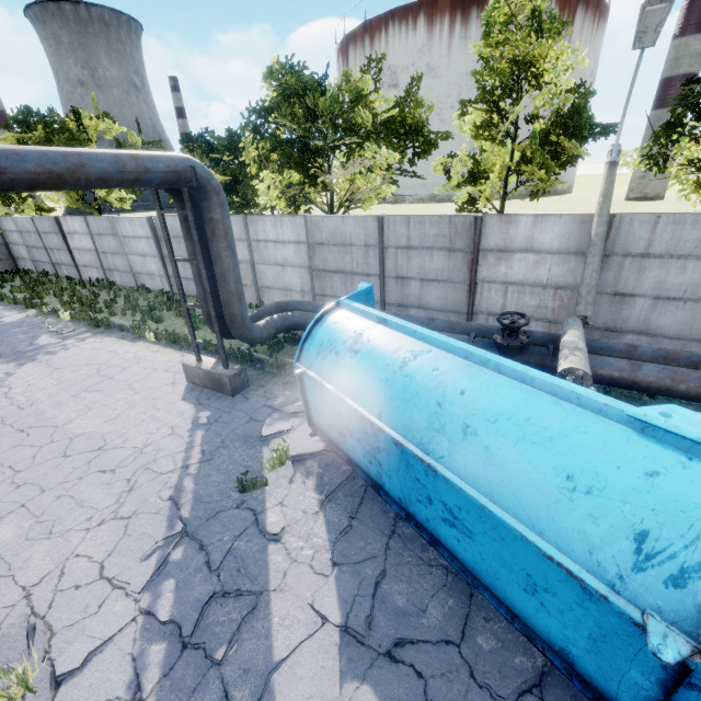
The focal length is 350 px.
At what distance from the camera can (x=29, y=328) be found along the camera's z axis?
46.5ft

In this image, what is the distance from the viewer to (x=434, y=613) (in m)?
4.20

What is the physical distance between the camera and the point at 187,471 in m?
6.53

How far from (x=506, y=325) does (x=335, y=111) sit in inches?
384

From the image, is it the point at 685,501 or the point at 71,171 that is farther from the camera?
the point at 71,171

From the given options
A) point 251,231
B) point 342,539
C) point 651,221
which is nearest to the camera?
point 342,539

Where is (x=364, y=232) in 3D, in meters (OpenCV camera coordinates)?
(0.44, -3.78, 11.24)

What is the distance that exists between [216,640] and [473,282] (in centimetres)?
963

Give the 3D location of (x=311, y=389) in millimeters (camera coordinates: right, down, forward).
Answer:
(-656, 656, 5914)

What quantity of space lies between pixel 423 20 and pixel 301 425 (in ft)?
252

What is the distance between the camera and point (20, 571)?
4.93 meters

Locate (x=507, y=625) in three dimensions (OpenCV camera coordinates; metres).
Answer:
(1.80, 3.16, 4.02)

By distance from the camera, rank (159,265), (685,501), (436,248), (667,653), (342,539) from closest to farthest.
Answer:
(667,653), (685,501), (342,539), (436,248), (159,265)

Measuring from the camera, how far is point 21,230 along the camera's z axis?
74.5ft

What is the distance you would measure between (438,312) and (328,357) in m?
6.76

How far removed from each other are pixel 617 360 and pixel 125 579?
9014mm

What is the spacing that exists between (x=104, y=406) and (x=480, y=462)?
903 centimetres

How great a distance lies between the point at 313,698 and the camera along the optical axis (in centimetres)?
354

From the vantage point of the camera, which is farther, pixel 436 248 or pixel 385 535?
pixel 436 248

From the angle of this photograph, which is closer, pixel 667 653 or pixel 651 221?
pixel 667 653

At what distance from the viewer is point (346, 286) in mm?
12469

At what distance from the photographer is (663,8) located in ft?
20.0

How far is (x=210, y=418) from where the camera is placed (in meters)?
7.98
